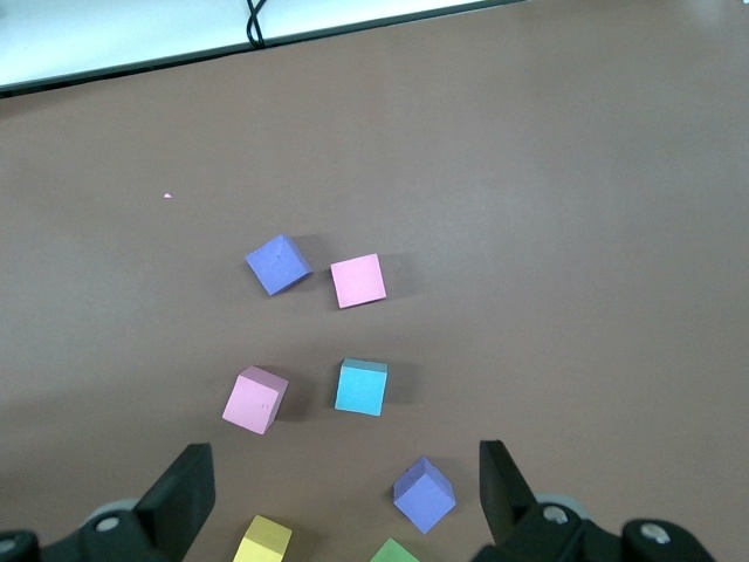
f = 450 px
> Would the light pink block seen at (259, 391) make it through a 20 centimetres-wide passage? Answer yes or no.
yes
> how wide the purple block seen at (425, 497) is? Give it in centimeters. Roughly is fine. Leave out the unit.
7
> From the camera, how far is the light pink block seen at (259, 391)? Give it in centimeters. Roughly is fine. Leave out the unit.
60
